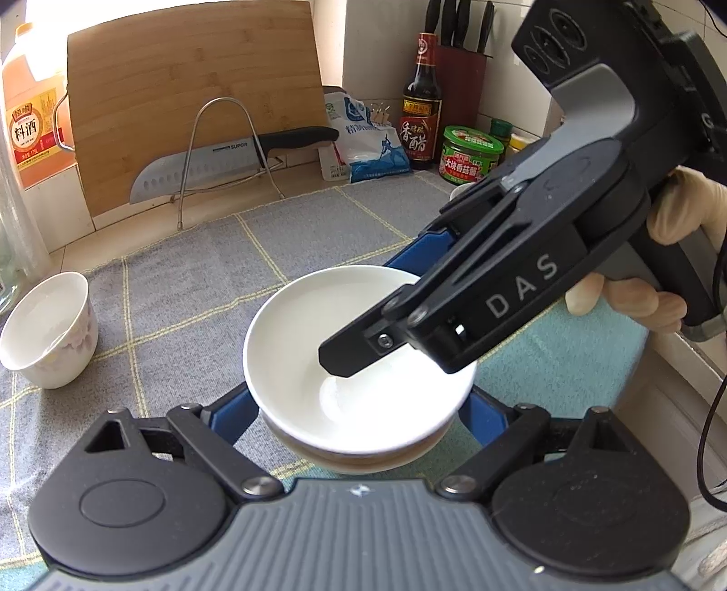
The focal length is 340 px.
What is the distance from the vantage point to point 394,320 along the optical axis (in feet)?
0.334

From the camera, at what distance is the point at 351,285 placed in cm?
19.5

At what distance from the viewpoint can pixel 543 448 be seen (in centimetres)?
8.2

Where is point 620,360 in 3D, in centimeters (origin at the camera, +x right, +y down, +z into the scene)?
(25.8, 5.5, 26.0)

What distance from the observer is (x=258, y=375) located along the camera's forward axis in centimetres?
14.3

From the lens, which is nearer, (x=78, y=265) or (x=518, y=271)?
(x=518, y=271)

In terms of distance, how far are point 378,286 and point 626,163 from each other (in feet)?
0.478

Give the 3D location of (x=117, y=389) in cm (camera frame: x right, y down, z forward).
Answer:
(-18.9, 6.6, 20.7)

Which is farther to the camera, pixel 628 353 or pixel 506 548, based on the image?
pixel 628 353

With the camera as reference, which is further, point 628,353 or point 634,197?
point 628,353

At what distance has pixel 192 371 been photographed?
23.1 cm

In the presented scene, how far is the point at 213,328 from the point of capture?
0.865ft

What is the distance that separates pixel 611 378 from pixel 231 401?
30.9 centimetres

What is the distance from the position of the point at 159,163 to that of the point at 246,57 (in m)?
0.185

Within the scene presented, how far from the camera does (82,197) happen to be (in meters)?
0.336

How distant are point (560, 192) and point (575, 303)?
76 mm

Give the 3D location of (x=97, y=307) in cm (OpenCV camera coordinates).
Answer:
(-26.1, 0.3, 26.3)

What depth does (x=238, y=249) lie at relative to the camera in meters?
0.345

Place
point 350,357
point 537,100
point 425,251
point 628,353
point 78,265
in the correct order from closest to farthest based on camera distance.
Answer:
1. point 350,357
2. point 425,251
3. point 628,353
4. point 78,265
5. point 537,100

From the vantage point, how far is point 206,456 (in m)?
0.068

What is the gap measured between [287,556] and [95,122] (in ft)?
1.457

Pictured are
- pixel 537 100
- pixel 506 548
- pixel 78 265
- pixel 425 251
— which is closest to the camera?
pixel 506 548

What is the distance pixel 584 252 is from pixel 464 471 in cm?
5.8
